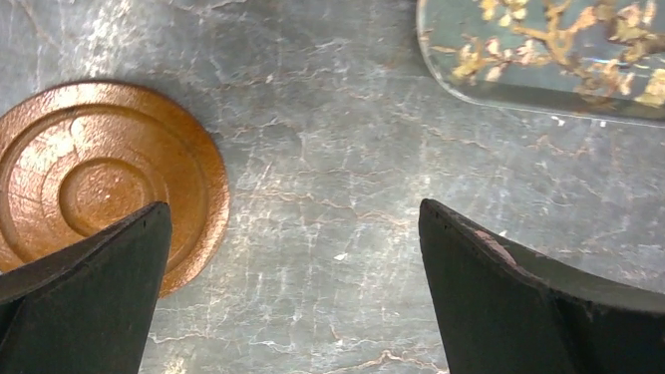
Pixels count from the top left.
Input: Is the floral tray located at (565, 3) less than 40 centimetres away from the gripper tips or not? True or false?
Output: True
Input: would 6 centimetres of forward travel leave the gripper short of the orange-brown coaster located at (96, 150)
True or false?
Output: False
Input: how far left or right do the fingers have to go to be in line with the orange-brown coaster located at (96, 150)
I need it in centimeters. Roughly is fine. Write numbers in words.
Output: Nine centimetres to the left
